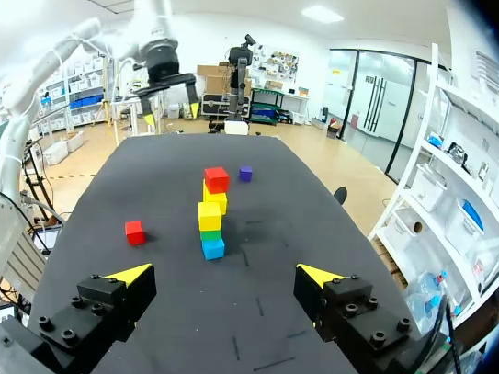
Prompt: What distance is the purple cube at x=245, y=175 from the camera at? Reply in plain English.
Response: Looks like 50.1 cm.

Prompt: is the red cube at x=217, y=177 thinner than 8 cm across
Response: Yes.

